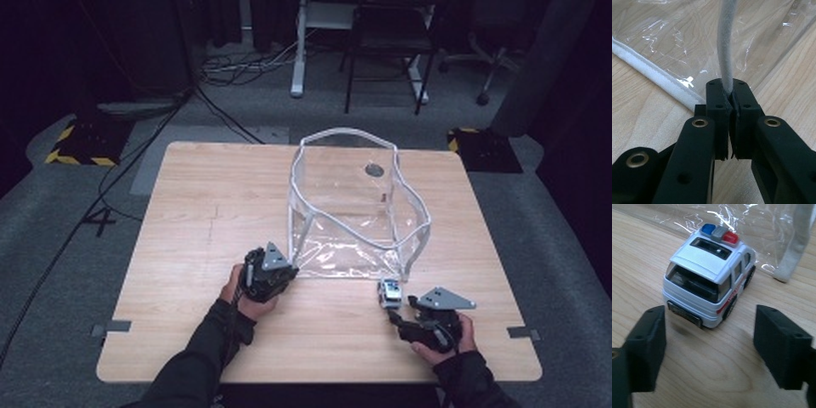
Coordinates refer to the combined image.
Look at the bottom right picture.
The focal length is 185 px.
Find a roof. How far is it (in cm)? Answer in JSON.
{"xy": [708, 276], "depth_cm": 9.3}
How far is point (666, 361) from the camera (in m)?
0.104
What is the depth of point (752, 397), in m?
0.094
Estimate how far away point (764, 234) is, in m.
0.159
